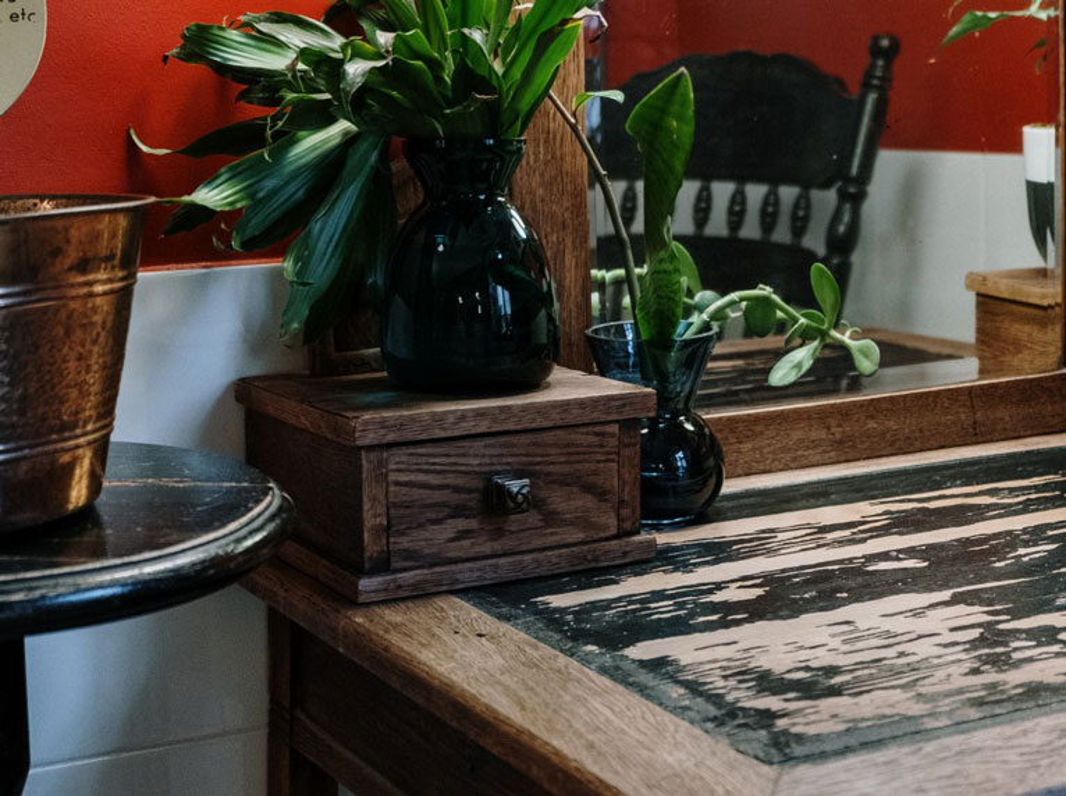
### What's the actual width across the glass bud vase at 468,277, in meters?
~0.111 m

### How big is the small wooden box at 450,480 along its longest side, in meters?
~0.270 m

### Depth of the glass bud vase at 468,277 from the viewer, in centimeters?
~161.9 cm

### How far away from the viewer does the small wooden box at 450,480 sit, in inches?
~63.0 in

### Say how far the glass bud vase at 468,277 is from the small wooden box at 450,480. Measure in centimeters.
~14.2 cm

